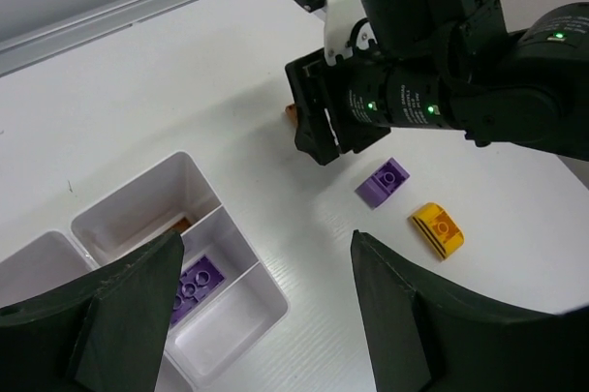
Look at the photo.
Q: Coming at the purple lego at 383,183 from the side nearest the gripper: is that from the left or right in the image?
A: Left
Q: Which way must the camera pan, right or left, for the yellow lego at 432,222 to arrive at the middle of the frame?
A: Right
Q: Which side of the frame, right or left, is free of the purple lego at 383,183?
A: Left
